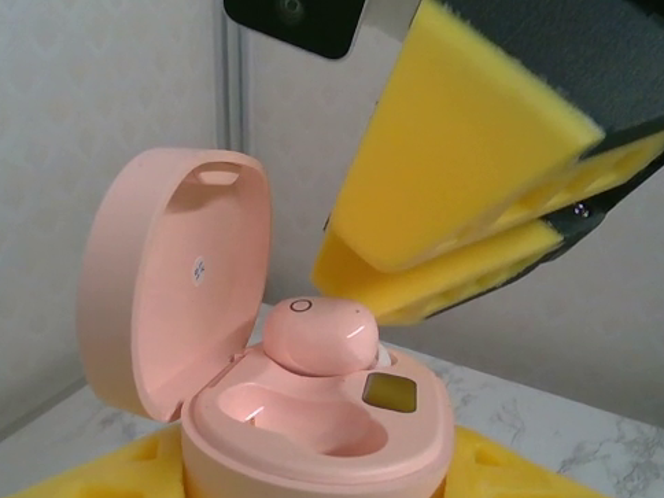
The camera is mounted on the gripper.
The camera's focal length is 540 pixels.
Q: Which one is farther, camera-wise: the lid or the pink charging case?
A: The lid.
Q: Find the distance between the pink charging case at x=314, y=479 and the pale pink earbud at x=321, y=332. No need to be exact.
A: 30 mm.
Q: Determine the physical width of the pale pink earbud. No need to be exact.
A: 14 mm.
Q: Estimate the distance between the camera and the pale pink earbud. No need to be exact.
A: 93 mm.
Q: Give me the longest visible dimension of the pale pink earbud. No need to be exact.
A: 21 mm.
